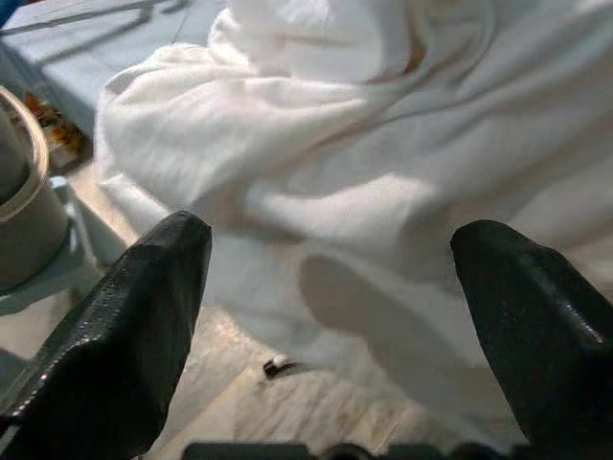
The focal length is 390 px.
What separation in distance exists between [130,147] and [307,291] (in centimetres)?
8.5

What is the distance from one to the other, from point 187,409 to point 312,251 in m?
0.789

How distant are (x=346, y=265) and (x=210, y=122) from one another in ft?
0.204

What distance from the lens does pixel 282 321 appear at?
0.144 meters

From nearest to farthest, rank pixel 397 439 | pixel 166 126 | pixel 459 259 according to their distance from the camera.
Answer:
pixel 459 259
pixel 166 126
pixel 397 439

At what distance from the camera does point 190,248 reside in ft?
0.273

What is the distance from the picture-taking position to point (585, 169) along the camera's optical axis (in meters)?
0.103

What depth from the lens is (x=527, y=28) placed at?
0.102m

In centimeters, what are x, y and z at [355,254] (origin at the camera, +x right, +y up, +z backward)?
(1.4, -0.9, -11.2)

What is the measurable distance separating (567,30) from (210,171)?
0.103 m

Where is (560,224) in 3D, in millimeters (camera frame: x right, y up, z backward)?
(69, 0, -105)

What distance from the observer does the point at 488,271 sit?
0.285 feet

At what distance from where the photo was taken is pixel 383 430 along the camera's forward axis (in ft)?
2.447

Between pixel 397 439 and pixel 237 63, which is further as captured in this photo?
pixel 397 439

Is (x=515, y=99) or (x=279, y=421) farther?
(x=279, y=421)

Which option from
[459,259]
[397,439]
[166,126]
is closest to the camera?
[459,259]

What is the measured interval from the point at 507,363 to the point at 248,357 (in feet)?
2.682

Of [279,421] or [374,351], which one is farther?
[279,421]

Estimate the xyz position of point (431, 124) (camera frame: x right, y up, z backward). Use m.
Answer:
(0.034, 0.027, -0.104)

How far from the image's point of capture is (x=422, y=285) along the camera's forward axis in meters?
0.113

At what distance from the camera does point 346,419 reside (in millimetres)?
759

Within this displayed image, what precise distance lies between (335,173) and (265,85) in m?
0.037

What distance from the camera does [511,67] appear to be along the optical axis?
10.5cm
